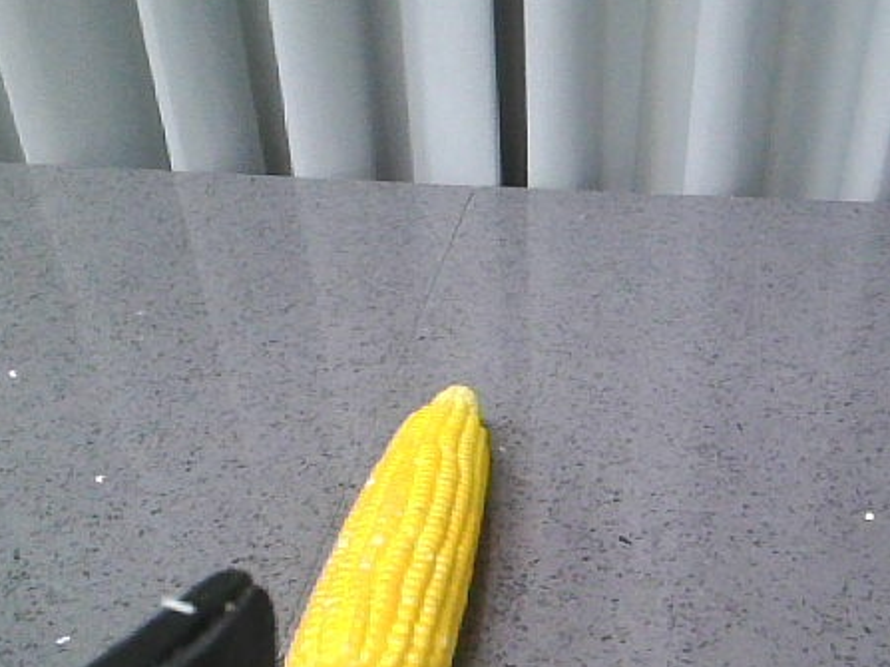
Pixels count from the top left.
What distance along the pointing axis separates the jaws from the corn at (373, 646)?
Around 15.5 centimetres to go.
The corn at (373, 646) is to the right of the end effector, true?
No.
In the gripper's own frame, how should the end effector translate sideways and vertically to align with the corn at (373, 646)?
You'd move 6.8 centimetres to the left and 11.6 centimetres down.
